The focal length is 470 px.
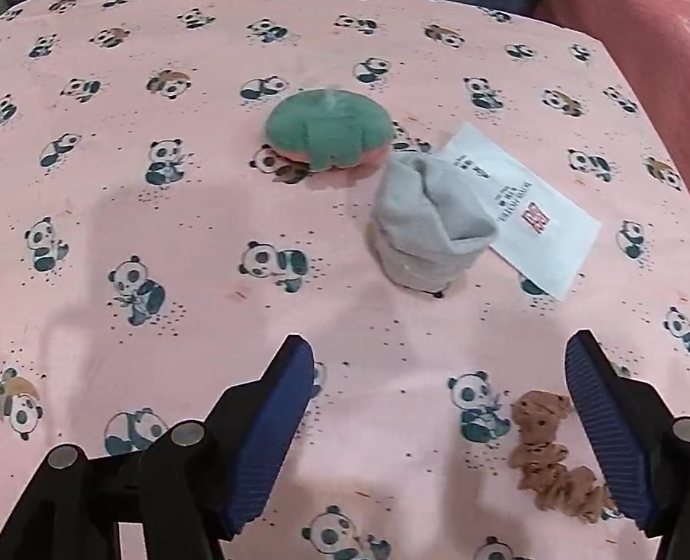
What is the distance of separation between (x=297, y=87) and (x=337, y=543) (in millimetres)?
273

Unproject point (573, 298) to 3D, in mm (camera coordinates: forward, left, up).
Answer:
(242, -127, -13)

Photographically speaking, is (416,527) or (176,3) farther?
(176,3)

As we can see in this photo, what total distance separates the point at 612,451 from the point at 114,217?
25.5cm

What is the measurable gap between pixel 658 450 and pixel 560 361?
0.167 m

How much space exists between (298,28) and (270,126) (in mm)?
142

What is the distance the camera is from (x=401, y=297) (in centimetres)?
23.6

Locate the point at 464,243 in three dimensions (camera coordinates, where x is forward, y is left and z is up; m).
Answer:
(0.197, -0.051, 0.016)

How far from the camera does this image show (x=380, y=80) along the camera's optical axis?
1.022 feet

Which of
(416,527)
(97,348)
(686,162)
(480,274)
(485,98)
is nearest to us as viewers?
(416,527)

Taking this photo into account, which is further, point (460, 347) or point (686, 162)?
point (686, 162)

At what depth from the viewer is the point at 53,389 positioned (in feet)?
0.645

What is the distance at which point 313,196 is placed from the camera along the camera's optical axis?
0.853ft

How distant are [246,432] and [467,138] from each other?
236mm

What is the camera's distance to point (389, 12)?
0.361m

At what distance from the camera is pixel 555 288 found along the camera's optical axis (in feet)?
0.803

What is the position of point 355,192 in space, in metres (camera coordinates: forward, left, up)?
(0.264, -0.005, 0.049)

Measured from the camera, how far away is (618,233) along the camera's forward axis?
0.267 metres

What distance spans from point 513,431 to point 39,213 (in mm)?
287

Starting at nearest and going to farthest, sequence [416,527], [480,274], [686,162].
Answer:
[416,527] → [480,274] → [686,162]

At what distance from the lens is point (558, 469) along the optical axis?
7.71 inches

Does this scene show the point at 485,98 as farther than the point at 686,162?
No

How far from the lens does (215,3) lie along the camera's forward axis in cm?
35.2
